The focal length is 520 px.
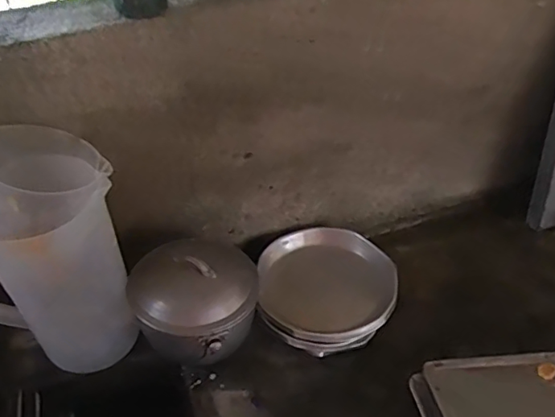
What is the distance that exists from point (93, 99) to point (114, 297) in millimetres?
242

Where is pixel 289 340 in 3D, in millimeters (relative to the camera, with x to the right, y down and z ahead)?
(14, 178, 681)

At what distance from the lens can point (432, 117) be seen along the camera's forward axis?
2.551ft

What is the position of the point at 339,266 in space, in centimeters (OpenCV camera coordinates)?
(8.7, 8.6, 74.2)

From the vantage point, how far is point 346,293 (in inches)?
28.79

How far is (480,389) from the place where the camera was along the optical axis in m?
0.61

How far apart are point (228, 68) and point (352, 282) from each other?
13.08 inches

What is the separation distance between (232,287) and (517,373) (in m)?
0.36

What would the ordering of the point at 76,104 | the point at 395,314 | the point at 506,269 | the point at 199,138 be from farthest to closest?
the point at 506,269
the point at 395,314
the point at 199,138
the point at 76,104

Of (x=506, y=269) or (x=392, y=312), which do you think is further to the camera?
(x=506, y=269)

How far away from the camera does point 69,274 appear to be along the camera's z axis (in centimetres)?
58.1

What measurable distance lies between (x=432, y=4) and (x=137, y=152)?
1.297 feet

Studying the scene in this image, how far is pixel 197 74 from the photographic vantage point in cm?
61.3

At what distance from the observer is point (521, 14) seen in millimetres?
715

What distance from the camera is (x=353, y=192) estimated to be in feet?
2.68

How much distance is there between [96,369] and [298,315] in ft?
0.96

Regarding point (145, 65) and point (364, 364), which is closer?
point (145, 65)

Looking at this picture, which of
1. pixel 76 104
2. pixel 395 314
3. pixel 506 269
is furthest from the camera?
pixel 506 269

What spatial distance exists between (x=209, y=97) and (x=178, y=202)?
0.15 metres

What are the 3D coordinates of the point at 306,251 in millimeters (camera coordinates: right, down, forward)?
(40, 67, 770)

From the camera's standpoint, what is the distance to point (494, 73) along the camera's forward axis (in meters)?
0.76

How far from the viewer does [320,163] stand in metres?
0.76

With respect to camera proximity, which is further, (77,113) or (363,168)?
(363,168)
